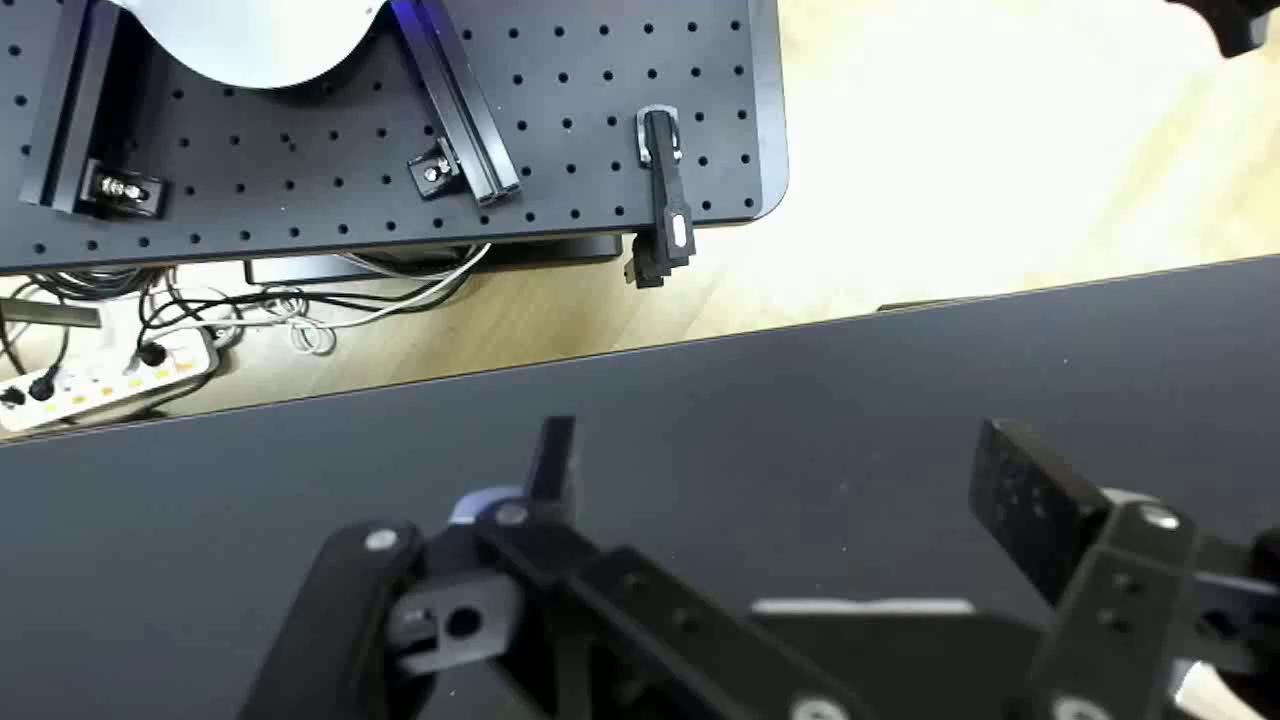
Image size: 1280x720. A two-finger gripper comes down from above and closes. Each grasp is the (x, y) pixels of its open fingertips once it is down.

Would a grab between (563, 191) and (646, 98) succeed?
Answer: No

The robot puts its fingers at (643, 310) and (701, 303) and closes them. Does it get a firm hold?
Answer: No

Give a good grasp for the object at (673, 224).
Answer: [[633, 191], [692, 188]]

